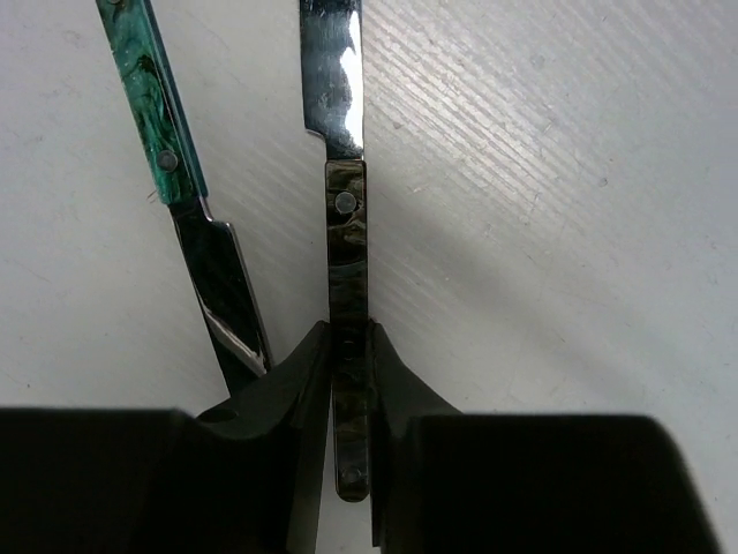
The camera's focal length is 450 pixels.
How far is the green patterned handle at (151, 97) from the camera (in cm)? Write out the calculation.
Real size: about 1.4 cm
Edge pixels: (130, 104), (176, 90)
Size in pixels = sqrt((176 - 130)^2 + (104 - 90)^2) = 48 px
Depth = focal length * real size / size in pixels = 450 * 1.4 / 48 = 13.1 cm
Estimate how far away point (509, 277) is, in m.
0.14
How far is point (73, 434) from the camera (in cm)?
3.3
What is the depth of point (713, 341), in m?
0.15
